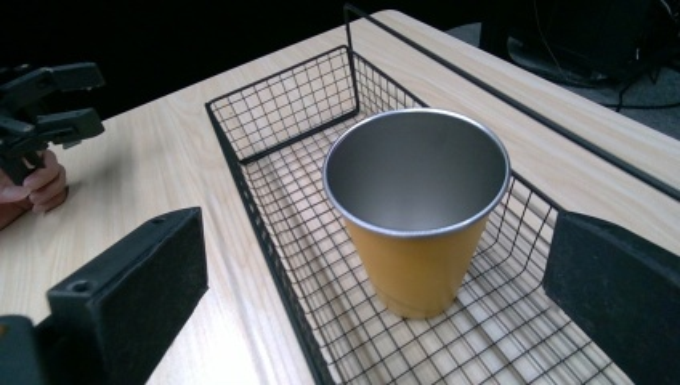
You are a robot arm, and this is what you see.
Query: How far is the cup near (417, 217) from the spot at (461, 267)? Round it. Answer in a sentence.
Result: The real-world distance between the cup near (417, 217) and the spot at (461, 267) is approximately 7cm.
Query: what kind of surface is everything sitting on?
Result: a light wood-grain table
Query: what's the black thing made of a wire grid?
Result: it's a black wire basket.
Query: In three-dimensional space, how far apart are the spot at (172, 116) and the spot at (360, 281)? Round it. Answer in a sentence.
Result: Between the spot at (172, 116) and the spot at (360, 281), the distance is 36cm.
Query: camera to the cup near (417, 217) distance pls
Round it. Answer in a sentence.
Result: The camera is separated from the cup near (417, 217) by 24cm.
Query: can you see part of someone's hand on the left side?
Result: yes, at the left edge
